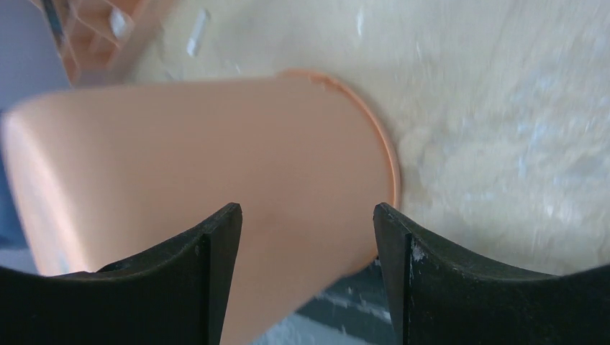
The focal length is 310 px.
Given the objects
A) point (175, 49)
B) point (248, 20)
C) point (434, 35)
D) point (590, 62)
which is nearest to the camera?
point (590, 62)

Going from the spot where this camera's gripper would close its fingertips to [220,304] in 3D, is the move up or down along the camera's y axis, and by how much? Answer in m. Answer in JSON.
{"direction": "down", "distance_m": 0.031}

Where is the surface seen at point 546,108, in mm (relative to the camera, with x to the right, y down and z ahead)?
(162, -47, 211)

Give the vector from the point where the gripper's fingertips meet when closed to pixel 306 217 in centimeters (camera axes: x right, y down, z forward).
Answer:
(-0.2, 1.3, 6.8)

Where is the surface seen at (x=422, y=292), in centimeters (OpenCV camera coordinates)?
(3.1, 3.2, 8.5)

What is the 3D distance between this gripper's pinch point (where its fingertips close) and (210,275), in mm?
60

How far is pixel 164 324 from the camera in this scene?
0.071 m

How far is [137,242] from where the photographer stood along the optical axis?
153mm

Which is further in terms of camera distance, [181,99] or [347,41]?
[347,41]

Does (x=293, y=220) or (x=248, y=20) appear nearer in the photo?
(x=293, y=220)

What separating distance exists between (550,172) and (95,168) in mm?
285

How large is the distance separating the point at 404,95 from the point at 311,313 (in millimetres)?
308

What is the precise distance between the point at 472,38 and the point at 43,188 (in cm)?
28.4

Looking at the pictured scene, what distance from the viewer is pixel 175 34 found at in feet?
1.553

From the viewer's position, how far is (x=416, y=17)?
24.9cm

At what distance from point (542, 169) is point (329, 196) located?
6.09 inches

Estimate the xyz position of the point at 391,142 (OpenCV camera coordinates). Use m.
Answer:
(0.075, -0.032, 0.289)

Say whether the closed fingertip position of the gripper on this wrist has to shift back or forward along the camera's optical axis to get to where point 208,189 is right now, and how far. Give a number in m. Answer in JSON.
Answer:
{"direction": "forward", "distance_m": 0.029}

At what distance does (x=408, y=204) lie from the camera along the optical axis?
0.971 feet

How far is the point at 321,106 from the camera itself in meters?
0.261

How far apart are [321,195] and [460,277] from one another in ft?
0.550

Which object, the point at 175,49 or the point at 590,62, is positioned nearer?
the point at 590,62

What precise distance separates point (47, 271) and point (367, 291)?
0.947ft

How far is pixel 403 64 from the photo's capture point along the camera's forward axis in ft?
0.869

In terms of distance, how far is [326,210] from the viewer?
0.232 metres

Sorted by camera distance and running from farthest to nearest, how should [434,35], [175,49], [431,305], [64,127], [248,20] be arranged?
[175,49] > [248,20] > [434,35] > [64,127] > [431,305]

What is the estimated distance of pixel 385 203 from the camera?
0.457ft
